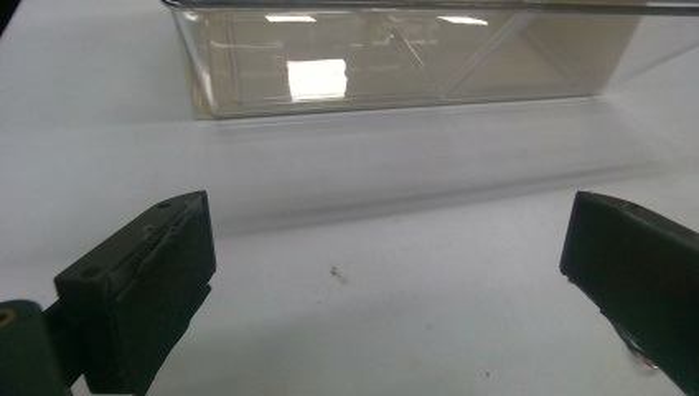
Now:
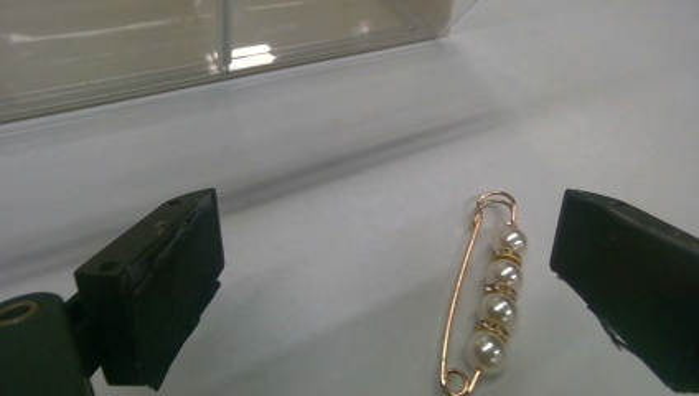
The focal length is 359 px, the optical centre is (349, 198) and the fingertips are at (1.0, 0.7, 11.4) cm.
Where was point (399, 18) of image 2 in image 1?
[562, 76]
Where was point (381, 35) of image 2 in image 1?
[550, 87]
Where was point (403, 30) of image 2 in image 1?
[566, 85]
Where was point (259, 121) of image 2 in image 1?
[466, 141]
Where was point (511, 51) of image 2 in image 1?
[660, 115]
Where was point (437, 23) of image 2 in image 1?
[596, 83]
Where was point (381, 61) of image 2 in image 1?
[549, 108]
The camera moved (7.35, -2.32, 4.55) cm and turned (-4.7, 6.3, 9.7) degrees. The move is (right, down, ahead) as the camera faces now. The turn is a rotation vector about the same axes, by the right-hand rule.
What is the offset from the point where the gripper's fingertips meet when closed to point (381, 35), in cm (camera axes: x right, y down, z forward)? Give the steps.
Match in image 1: (550, 87)
Lens distortion: small
With the camera's turn undone = (550, 87) rotated by (4.7, -6.3, -9.7) degrees = (483, 32)
Shift in x = 483 − 381 = 102 px
Pixels from centre = 483 − 349 = 134 px
Depth = (focal length × move right − pixels from centre × move ahead) ÷ shift = (359 × 7.35 − 134 × 4.55) ÷ 102 = (2638.65 − 609.7) ÷ 102 = 2028.95 ÷ 102 = 19.9 cm
Right of the camera = (x − centre x) × depth ÷ focal length = (381 − 349) × 19.9 ÷ 359 = 1.8 cm
Down from the camera = (y − centre y) × depth ÷ focal length = (35 − 198) × 19.9 ÷ 359 = -9.0 cm
From the fingertips = (right, down, depth) − fingertips = (1.8, -9.0, 19.9) − (1.0, 0.7, 11.4) = (0.8, -9.7, 8.5) cm
Between the fingers? no
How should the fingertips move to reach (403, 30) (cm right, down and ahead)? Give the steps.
Match in image 1: (566, 85)
Lens distortion: small
With the camera's turn undone = (566, 85) rotated by (4.7, -6.3, -9.7) degrees = (498, 28)
Shift in x = 498 − 403 = 95 px
Pixels from centre = 498 − 349 = 149 px
Depth = (focal length × move right − pixels from centre × move ahead) ÷ shift = (359 × 7.35 − 149 × 4.55) ÷ 95 = (2638.65 − 677.95) ÷ 95 = 1960.7 ÷ 95 = 20.6 cm
Right of the camera = (x − centre x) × depth ÷ focal length = (403 − 349) × 20.6 ÷ 359 = 3.1 cm
Down from the camera = (y − centre y) × depth ÷ focal length = (30 − 198) × 20.6 ÷ 359 = -9.6 cm
From the fingertips = (right, down, depth) − fingertips = (3.1, -9.6, 20.6) − (1.0, 0.7, 11.4) = (2.1, -10.3, 9.2) cm
Between the fingers? no
